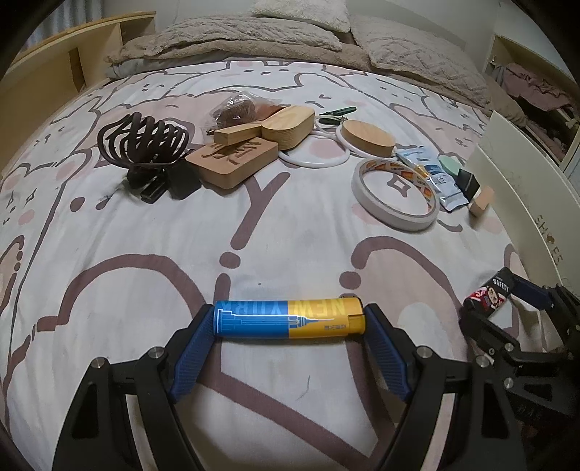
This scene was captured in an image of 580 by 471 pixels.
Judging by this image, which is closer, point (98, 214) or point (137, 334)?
point (137, 334)

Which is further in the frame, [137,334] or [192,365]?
[137,334]

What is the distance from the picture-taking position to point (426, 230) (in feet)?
0.539

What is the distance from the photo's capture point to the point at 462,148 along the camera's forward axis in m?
0.291

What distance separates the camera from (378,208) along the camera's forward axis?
6.36 inches

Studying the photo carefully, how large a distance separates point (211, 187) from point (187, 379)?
0.499 ft

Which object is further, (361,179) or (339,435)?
(361,179)

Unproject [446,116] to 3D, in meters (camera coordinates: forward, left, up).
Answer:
(0.388, -0.407, 0.342)

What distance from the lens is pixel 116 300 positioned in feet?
0.364

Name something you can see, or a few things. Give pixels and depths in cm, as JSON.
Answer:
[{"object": "patterned sheet", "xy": [145, 235], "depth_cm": 14.3}]

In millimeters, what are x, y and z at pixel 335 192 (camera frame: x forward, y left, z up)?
(180, -40, 47)

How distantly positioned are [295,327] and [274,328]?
0.011 metres

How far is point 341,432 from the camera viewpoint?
0.268 ft

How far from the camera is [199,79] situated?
37.4 cm

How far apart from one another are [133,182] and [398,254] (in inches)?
9.31

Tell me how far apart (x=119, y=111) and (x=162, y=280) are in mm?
425

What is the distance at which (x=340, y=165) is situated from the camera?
203 mm

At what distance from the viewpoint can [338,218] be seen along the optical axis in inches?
6.44
